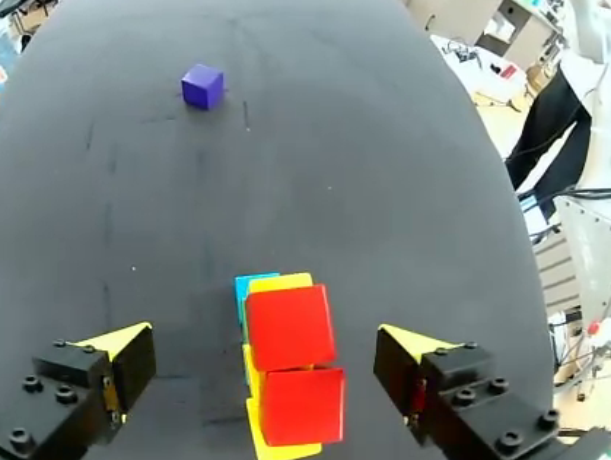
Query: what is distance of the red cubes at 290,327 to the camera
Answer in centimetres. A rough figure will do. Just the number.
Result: 11
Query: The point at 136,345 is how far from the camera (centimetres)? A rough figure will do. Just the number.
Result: 9
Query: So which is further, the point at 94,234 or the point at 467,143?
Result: point at 467,143
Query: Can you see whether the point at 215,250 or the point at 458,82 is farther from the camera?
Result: point at 458,82
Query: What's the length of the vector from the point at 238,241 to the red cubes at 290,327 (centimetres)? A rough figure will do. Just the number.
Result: 14
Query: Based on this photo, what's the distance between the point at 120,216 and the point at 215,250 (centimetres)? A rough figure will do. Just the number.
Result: 9
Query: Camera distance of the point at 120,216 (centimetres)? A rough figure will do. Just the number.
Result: 22
